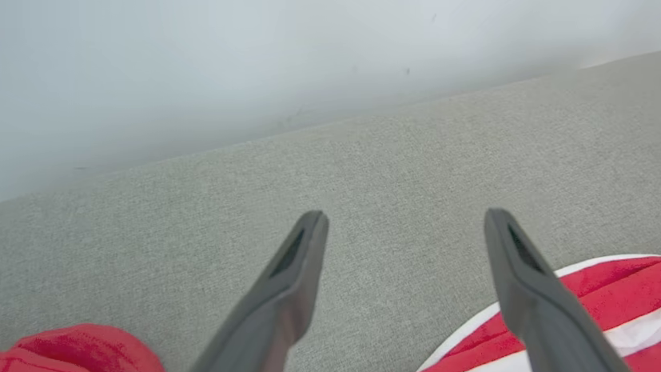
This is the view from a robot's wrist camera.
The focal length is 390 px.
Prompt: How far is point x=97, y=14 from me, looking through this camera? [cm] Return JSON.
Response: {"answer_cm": 41.4}

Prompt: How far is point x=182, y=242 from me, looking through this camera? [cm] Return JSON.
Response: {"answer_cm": 32.7}

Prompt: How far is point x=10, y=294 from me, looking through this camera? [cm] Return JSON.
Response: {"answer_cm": 30.9}

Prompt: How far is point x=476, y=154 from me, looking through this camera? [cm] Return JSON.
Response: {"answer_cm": 38.8}

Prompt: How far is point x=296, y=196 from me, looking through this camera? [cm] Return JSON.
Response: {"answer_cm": 35.6}

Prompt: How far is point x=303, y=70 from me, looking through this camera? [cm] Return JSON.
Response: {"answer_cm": 54.2}

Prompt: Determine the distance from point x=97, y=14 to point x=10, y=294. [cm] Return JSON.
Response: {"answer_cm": 26.6}

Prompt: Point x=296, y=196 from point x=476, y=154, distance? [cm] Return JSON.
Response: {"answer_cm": 18.6}

